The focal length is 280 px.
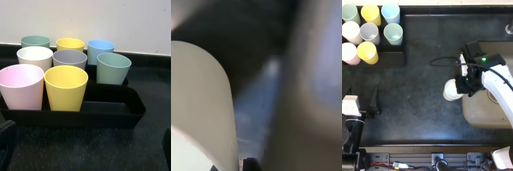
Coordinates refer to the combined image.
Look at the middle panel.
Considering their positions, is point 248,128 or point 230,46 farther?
point 248,128

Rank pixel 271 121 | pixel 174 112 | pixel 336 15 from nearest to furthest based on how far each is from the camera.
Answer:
pixel 174 112 < pixel 336 15 < pixel 271 121

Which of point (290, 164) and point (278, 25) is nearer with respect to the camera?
point (278, 25)

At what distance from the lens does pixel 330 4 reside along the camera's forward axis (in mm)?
141

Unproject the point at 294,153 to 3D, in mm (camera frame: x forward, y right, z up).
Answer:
(182, 24, -43)

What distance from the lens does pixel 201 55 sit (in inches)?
5.56

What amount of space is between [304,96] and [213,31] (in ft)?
0.211

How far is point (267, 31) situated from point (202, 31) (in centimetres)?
3.6

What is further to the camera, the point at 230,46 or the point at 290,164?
the point at 290,164

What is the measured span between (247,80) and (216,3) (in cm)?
4.7

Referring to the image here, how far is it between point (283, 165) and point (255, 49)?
0.081 meters

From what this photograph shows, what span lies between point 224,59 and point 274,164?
7.9cm

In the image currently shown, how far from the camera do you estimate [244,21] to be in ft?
0.487

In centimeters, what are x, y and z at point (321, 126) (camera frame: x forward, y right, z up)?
(17.1, 3.9, -2.5)

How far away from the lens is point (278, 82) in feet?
0.531

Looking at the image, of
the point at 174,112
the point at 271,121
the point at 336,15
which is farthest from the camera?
the point at 271,121

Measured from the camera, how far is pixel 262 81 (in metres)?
0.162

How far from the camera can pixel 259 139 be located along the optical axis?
179 millimetres

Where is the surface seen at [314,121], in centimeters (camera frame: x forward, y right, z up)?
(17.0, 3.4, -2.1)

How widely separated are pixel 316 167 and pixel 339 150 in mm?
20

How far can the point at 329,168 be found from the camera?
0.183 meters

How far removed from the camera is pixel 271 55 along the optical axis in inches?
6.11

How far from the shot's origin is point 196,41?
0.509ft
